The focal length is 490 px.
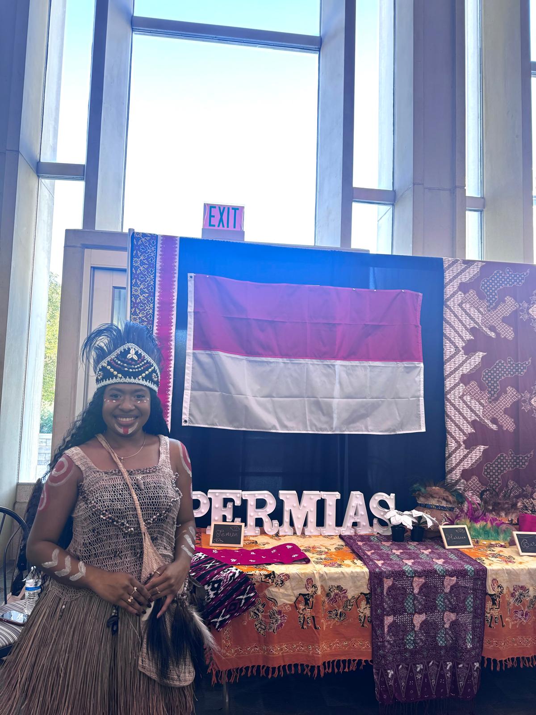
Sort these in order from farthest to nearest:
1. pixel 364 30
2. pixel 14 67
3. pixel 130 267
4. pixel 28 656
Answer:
pixel 364 30, pixel 14 67, pixel 130 267, pixel 28 656

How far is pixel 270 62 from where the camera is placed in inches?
186

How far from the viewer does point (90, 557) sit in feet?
4.60

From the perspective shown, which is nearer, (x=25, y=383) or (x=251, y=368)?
(x=251, y=368)

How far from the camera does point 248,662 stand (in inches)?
88.0

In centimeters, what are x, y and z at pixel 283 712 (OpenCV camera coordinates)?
(7, 167, 233)

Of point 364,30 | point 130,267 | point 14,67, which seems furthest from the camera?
point 364,30

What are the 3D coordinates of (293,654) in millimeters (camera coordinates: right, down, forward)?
(116, 1369, 2275)

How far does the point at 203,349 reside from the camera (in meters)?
3.03

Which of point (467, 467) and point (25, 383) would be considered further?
point (25, 383)

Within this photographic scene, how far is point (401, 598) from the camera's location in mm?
2363

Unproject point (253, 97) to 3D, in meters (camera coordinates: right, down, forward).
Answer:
(-0.13, -2.46, 4.67)

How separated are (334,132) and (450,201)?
119cm

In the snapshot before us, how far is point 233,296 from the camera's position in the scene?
3.12 metres

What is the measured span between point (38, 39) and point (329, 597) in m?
4.71

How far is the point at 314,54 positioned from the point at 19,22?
262 cm

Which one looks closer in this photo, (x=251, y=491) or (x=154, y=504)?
(x=154, y=504)

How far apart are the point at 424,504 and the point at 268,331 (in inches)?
56.6

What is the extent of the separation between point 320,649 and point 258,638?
0.96ft

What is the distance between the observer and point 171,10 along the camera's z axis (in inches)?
180

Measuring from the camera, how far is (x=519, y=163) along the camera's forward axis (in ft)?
14.8

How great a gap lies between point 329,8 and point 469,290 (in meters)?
3.17

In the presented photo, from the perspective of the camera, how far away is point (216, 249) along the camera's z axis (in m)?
3.17
